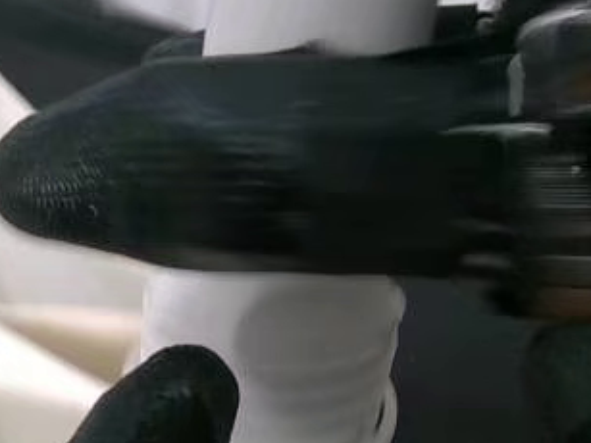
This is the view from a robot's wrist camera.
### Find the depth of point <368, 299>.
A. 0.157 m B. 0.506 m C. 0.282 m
A

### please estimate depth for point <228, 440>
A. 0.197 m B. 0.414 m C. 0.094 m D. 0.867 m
C

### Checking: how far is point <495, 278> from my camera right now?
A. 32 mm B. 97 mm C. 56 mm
B

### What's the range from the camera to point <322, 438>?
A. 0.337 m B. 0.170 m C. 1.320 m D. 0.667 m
B

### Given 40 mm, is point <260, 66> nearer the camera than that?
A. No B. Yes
A

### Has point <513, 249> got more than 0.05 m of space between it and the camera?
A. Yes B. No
A

